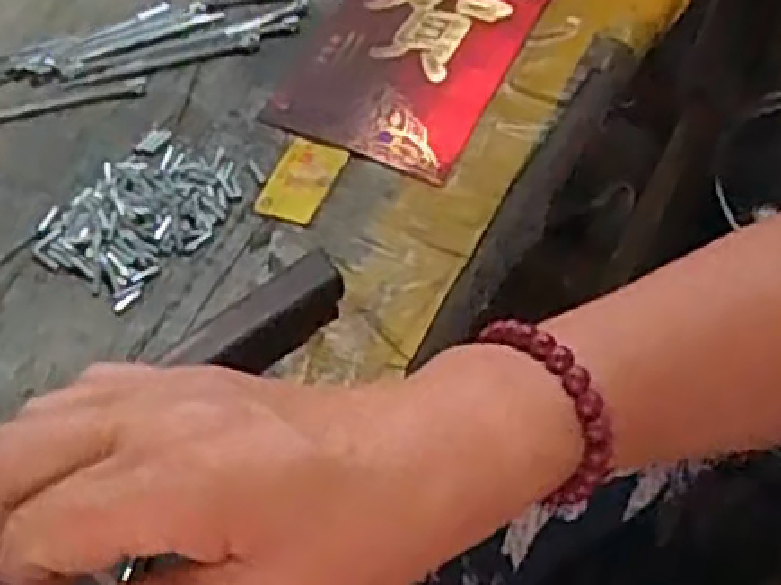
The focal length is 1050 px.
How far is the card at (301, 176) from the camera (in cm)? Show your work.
Endpoints: (322, 144), (277, 220)
Actual size: about 3.6 cm
Size in the image = sqrt((322 - 277)^2 + (220 - 144)^2) = 88 px
Depth = focal length * actual size / size in the image = 1050 * 3.6 / 88 = 43.0 cm
